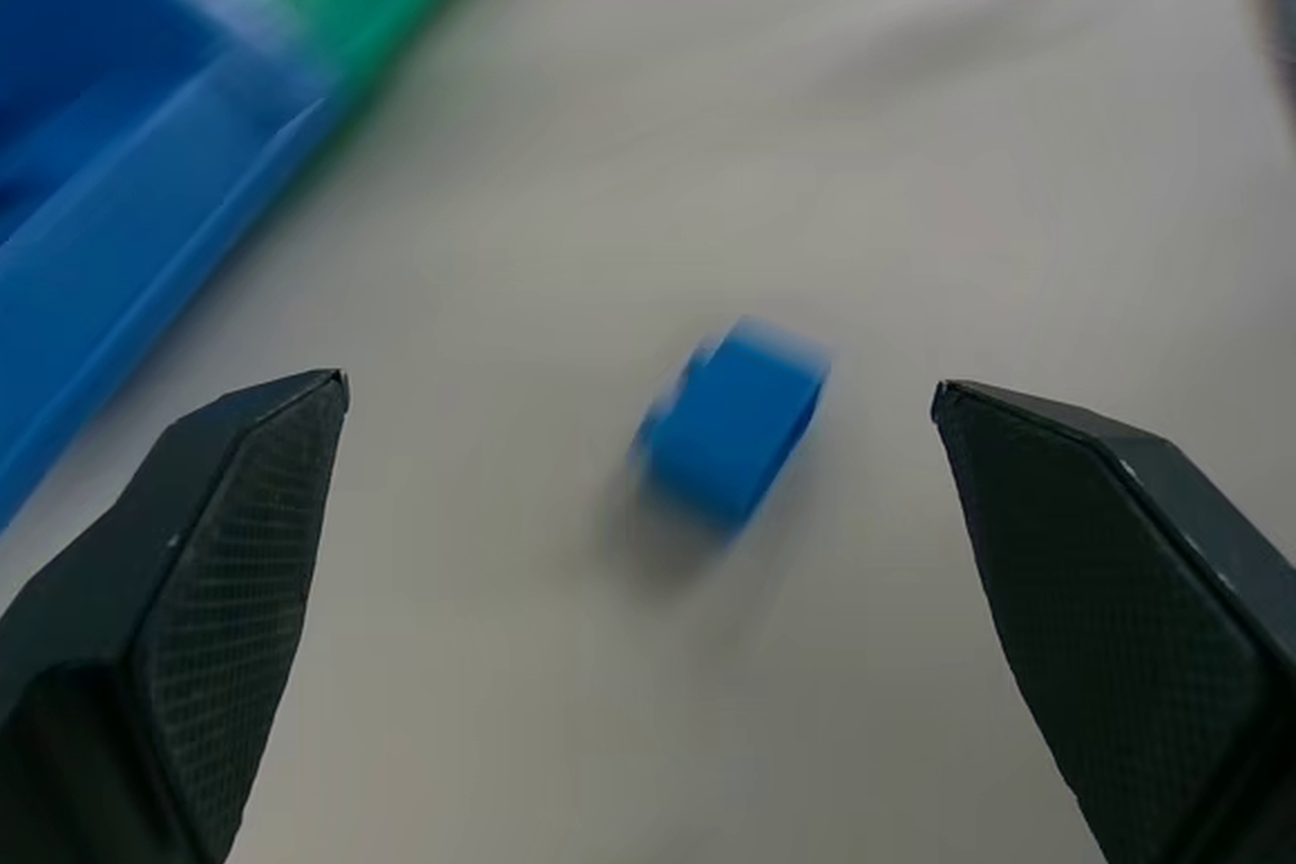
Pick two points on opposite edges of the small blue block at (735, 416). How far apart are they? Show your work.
True span ≈ 2.3 cm
Edge pixels: (680, 379), (789, 452)
Apparent span = √((789 − 680)² + (452 − 379)²) = 131 px
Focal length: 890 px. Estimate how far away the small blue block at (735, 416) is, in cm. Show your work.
Depth = focal length × true span / apparent span = 890 × 2.3 / 131 = 15.6 cm
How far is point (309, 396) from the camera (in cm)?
9.0
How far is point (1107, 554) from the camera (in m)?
0.070
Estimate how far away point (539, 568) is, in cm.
14.7
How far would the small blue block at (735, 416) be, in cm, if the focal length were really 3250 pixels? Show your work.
Depth = focal length × true span / apparent span = 3250 × 2.3 / 131 = 57.1 cm
